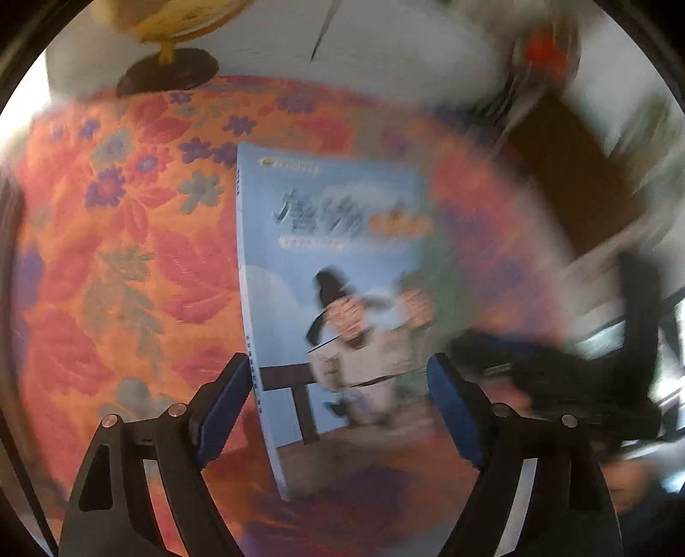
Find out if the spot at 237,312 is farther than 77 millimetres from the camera Yes
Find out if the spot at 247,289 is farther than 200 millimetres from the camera No
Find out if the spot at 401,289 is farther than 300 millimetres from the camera No
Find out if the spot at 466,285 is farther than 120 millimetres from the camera Yes
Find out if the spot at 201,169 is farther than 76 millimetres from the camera Yes
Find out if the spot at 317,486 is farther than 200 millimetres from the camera No
